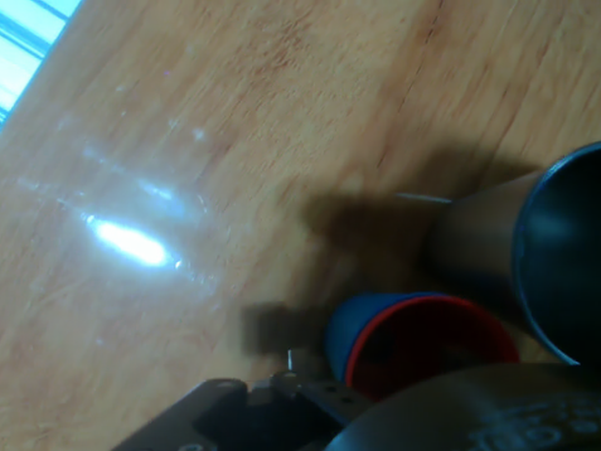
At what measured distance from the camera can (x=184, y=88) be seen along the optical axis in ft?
1.079

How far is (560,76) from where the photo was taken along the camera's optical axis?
36.2cm

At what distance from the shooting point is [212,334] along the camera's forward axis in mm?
330

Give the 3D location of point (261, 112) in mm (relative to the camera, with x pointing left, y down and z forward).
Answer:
(23, -66, 335)

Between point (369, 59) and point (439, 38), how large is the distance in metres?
0.045

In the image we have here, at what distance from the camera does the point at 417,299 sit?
0.249 m

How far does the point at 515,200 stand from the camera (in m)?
0.235

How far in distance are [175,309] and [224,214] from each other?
6.2cm

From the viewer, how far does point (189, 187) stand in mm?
329

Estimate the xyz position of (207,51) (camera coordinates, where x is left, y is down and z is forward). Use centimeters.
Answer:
(5.4, -10.2, 33.1)

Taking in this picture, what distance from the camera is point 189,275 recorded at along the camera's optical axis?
0.328m

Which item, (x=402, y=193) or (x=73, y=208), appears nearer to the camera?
(x=73, y=208)

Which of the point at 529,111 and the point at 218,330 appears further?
the point at 529,111

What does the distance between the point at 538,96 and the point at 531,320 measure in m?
0.191

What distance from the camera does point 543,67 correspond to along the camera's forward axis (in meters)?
0.361

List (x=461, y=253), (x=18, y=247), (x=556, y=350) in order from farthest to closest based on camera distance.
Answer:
(x=18, y=247)
(x=461, y=253)
(x=556, y=350)

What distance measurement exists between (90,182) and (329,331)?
161mm

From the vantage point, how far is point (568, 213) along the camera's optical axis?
306mm

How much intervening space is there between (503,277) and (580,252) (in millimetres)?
96

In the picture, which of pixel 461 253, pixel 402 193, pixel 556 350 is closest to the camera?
pixel 556 350

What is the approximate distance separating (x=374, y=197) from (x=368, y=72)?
7.5 centimetres

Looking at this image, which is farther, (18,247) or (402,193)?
(402,193)

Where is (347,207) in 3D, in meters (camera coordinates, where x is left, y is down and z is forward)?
(-0.028, -0.011, 0.342)
